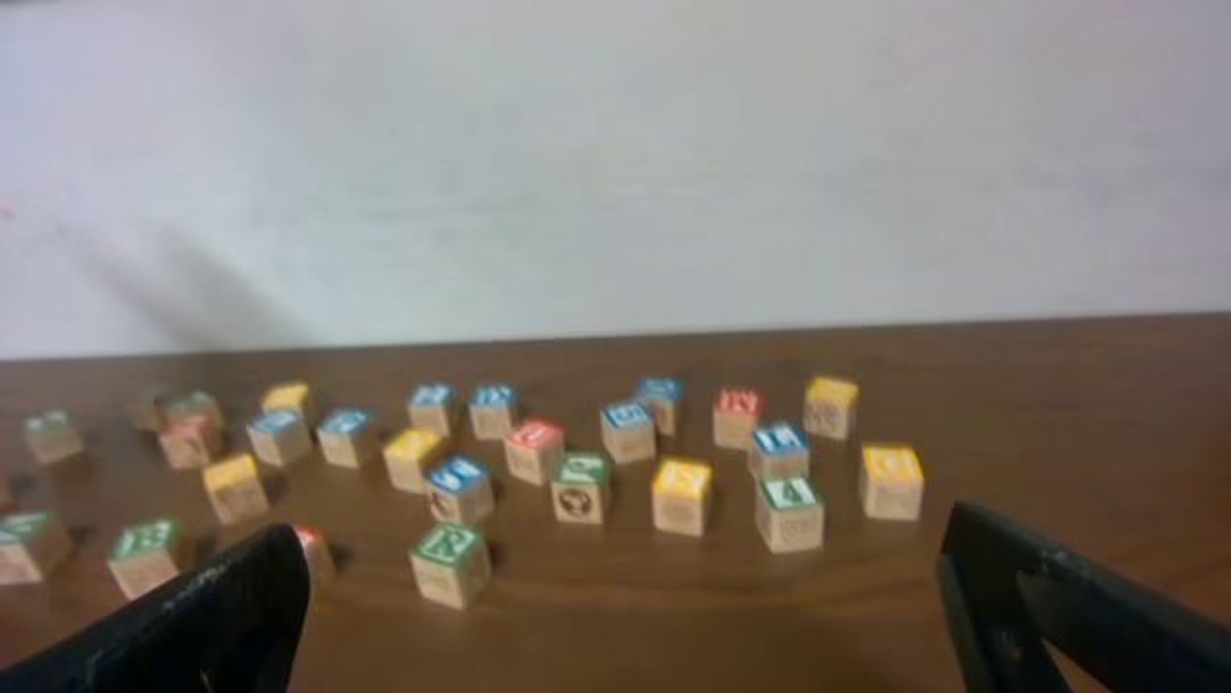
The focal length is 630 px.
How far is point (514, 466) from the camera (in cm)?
43.7
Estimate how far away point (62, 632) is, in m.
0.34
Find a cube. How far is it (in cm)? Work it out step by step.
Pixel: (891, 474)
Edges: (891, 445), (891, 518)
Span in pixels = 518 − 445 = 73 px
Actual span ≈ 4.3 cm
Depth = focal length × actual span ÷ span in pixels = 630 × 4.3 ÷ 73 = 37.1 cm
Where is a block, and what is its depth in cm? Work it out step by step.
Pixel: (451, 561)
Edges: (450, 524), (450, 605)
Span in pixels = 605 − 524 = 81 px
Actual span ≈ 4.2 cm
Depth = focal length × actual span ÷ span in pixels = 630 × 4.2 ÷ 81 = 32.7 cm
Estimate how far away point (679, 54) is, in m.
0.53
